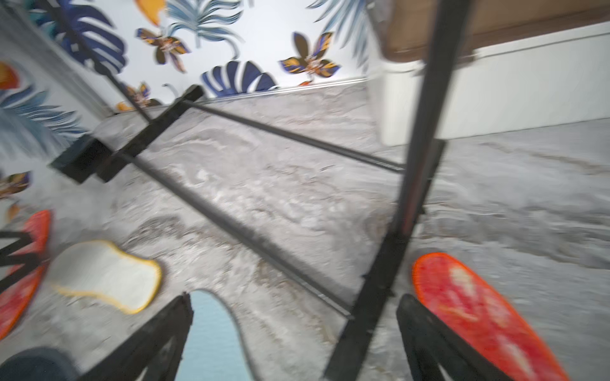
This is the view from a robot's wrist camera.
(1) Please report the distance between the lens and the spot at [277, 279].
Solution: Somewhere near 26.7 cm.
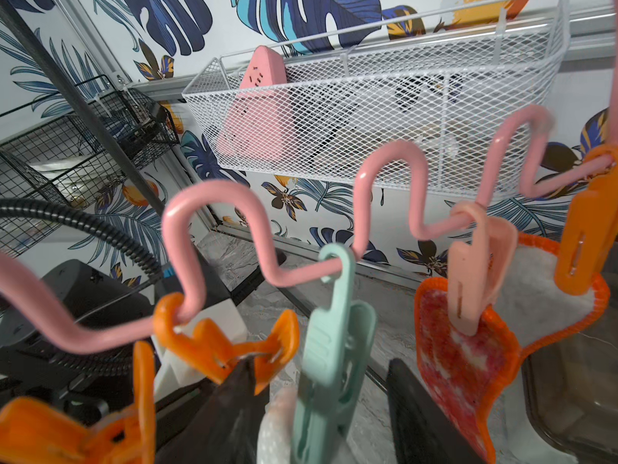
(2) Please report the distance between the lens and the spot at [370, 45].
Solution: Somewhere near 30.1 cm.
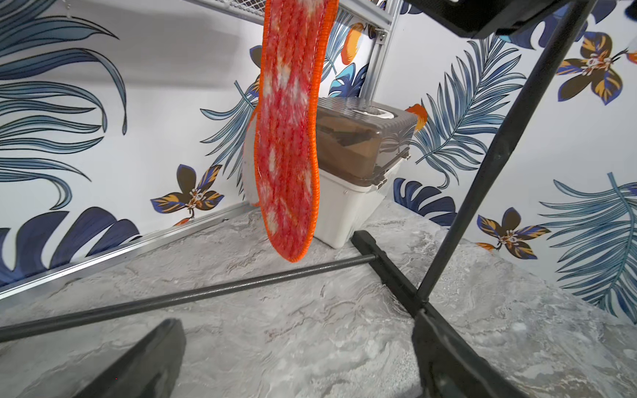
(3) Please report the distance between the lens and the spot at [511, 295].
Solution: Somewhere near 48.7 cm.
